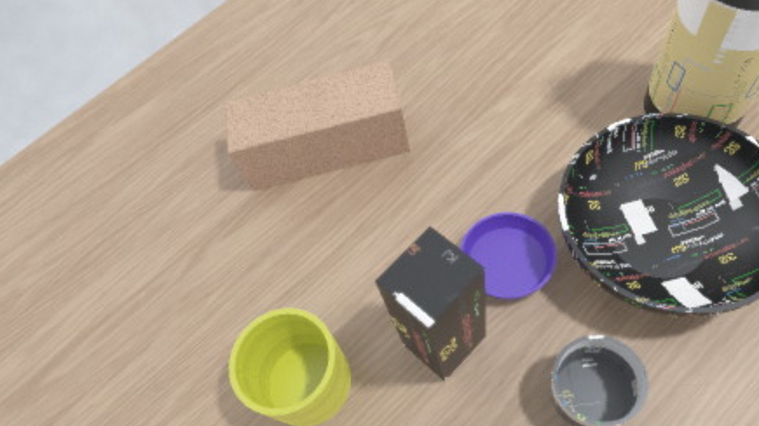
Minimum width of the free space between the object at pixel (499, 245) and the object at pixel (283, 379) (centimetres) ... 8.3
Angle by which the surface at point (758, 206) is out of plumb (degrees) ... 43
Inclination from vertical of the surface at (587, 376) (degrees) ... 90
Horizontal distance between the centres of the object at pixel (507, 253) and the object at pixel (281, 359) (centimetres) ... 13.8
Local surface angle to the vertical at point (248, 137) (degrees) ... 88
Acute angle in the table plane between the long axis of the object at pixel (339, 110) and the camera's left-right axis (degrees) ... 10
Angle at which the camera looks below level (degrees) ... 58
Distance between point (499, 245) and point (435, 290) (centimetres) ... 11.8
